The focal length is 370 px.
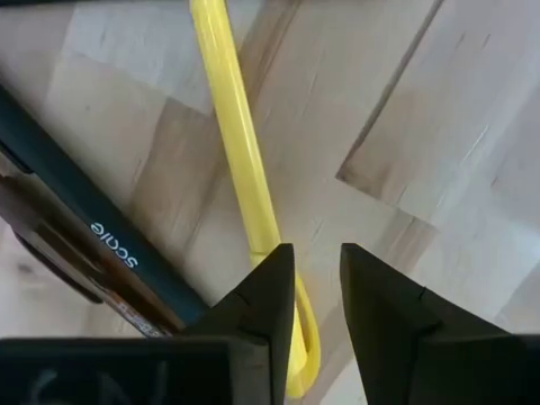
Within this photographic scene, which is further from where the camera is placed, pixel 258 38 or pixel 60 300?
pixel 60 300

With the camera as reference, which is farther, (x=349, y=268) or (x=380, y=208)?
(x=380, y=208)

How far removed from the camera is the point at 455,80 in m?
0.107

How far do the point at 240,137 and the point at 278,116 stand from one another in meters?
0.014

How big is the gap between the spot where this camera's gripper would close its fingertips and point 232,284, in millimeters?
35

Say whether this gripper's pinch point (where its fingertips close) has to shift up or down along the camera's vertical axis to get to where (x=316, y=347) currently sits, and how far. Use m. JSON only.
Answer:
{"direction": "down", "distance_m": 0.033}

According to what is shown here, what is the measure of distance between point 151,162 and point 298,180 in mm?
45

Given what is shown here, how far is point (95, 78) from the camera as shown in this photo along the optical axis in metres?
0.103

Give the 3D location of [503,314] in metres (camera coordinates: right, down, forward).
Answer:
(0.091, 0.043, 0.136)

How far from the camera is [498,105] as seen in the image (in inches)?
4.34

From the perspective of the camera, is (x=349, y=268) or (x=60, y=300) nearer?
(x=349, y=268)

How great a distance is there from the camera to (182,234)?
0.390 ft

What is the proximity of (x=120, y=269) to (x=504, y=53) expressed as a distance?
137 mm

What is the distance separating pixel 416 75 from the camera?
106 mm

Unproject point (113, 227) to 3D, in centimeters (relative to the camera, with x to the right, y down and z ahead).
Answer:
(-4.7, 0.8, 11.3)

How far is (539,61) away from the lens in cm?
10.7

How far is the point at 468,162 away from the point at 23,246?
14.4 centimetres

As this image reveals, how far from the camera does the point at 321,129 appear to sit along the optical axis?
0.362ft

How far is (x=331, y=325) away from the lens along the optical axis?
0.133m

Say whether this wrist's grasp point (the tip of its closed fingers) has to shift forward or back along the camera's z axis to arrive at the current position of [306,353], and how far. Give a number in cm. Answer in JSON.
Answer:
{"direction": "forward", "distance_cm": 2.1}

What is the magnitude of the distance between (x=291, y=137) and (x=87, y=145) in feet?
0.196

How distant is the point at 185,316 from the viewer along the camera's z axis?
0.124 m

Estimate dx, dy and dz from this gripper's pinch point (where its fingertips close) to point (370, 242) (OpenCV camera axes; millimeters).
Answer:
(18, -5, 15)

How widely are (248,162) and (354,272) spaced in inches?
1.69

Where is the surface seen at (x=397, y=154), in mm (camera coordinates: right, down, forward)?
(41, -15, 114)
